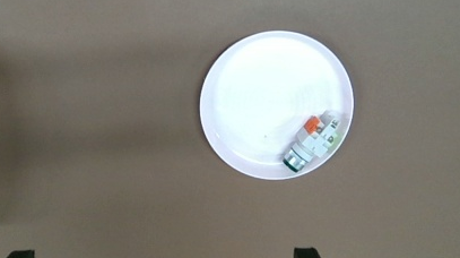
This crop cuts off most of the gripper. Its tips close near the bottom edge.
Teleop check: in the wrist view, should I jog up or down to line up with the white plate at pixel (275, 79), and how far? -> up: 1.5 inches
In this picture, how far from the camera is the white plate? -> 21.1 inches
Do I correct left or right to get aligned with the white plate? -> right
